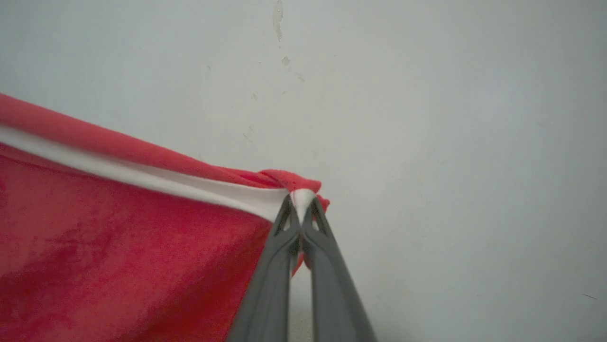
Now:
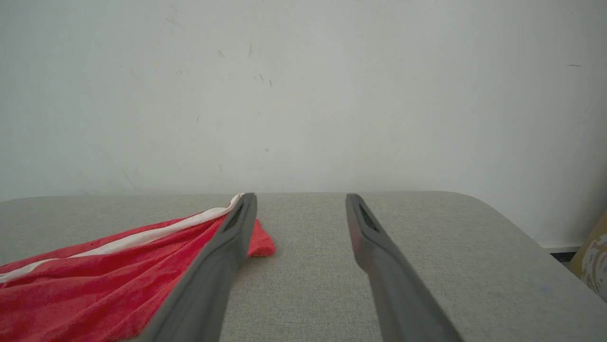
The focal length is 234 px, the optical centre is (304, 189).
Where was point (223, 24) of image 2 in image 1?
[303, 164]
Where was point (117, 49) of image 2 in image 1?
[212, 152]
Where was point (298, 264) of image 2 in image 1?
out of view
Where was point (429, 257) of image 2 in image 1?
out of view
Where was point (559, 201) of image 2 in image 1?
out of view
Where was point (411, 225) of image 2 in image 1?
out of view
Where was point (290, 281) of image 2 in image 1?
out of view
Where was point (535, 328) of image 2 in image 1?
out of view
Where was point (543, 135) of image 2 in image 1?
out of view
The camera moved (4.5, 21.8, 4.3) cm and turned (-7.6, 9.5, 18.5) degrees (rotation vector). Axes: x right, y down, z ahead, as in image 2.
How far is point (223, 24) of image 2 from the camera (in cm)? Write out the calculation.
Match in image 1: (303, 164)
Lens distortion: small
Corrected for the turn = (303, 164) rotated by (7.6, -9.5, -18.5) degrees = (251, 140)
Disparity in y = 140 - 24 = 116 px
Pixels from centre = 140 - 189 = -49 px
Depth = (focal length * move down - pixels from centre * move ahead) / disparity = (234 * 21.8 - (-49) * 4.3) / 116 = (5101.2 - (-210.7)) / 116 = 5311.9 / 116 = 45.8 cm
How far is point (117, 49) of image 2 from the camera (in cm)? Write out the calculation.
Match in image 1: (212, 152)
Lens distortion: too large to triangulate
Estimated depth ~ 46.2 cm
